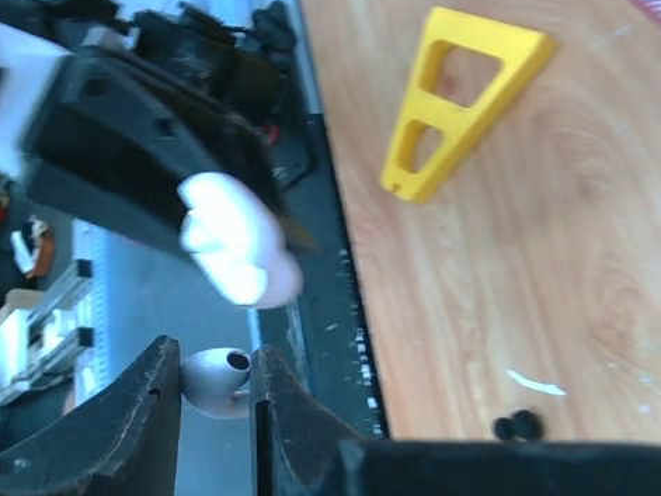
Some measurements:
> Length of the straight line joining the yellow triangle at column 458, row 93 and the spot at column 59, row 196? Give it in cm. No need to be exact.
28 cm.
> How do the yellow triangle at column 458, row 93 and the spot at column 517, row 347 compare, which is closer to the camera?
The spot at column 517, row 347.
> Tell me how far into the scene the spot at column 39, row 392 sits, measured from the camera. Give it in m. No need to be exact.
0.98 m.
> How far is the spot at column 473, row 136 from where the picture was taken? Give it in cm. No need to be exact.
41 cm.
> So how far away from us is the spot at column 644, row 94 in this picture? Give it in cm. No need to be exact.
34 cm.
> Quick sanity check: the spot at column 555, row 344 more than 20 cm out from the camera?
Yes.
